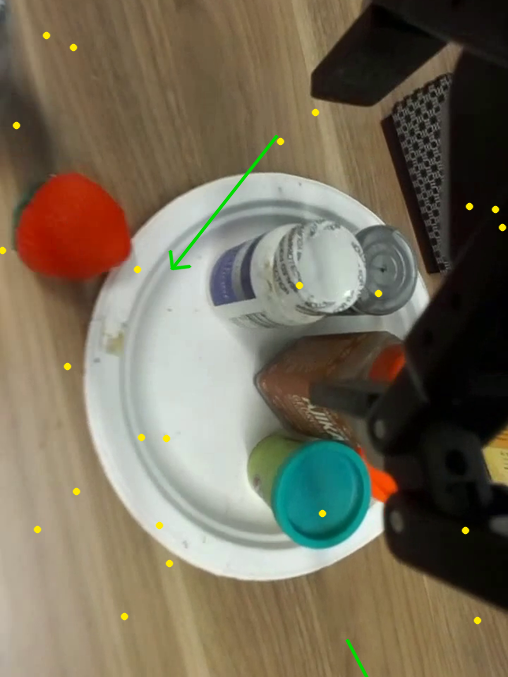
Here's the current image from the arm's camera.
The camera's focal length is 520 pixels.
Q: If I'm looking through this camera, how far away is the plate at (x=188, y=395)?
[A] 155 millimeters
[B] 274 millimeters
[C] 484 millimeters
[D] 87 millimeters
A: B
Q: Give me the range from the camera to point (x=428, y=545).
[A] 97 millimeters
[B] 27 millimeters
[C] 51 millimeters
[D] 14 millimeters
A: A
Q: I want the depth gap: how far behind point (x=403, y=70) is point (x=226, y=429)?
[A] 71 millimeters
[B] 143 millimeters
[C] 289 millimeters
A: B
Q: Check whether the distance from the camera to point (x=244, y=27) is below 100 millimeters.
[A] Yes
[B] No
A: B
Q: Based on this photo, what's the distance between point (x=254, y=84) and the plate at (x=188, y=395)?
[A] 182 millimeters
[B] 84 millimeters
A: A
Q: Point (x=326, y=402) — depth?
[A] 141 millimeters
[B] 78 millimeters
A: A
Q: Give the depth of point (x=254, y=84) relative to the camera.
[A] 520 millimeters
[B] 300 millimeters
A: B
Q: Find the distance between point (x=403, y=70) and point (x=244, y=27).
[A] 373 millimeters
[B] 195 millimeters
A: B
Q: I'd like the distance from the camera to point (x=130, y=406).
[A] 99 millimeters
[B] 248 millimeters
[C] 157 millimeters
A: B
